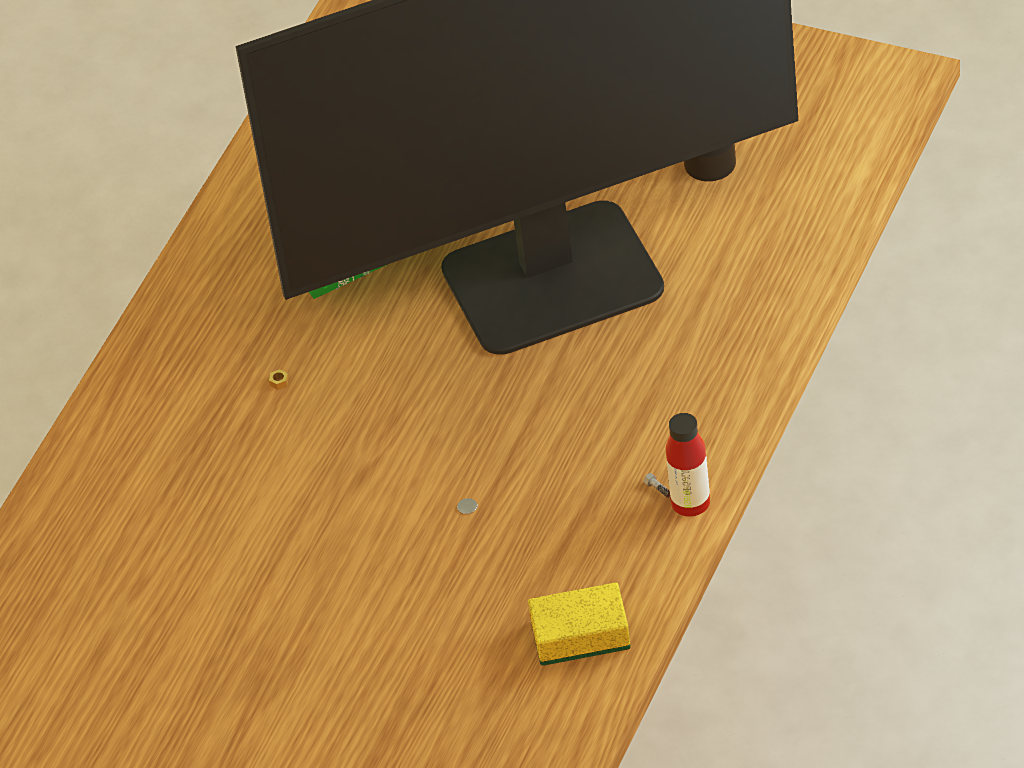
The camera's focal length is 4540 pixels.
The estimated depth of the bottle at pixel x=687, y=466 from the camera is 4.81 metres.
The distance between the camera and the bolt at pixel x=656, y=484 comes out to 4.89 metres.
distance from the surface at x=593, y=268 to the bottle at pixel x=687, y=466 is roughly 0.39 metres
Between the surface at x=229, y=117 and the nut at pixel x=278, y=375, the nearer to the camera turns out to be the nut at pixel x=278, y=375.
Between the sponge at pixel x=579, y=624 and the surface at x=977, y=73, the greater distance from the camera belongs to the surface at x=977, y=73.
The segment joining the sponge at pixel x=579, y=624 and the nut at pixel x=278, y=375 has a length of 0.53 metres.
